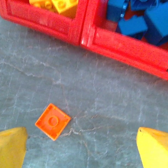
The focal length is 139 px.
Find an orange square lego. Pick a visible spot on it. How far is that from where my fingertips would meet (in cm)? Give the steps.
Where the fingertips would meet: pixel (82, 133), depth ≈ 9.3 cm
Orange square lego: pixel (52, 121), depth ≈ 17.2 cm
Ahead = object depth - fingertip depth = 17.2 - 9.3 = 7.9 cm
Right of the fingertips ≈ -3.6 cm
Down from the fingertips ≈ 1.4 cm
Distance = √(ahead² + right² + down²) = √(7.9² + (-3.6)² + 1.4²) = 8.8 cm
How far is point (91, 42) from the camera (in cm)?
16.0
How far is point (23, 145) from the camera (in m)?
0.088
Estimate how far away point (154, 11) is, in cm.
16.7
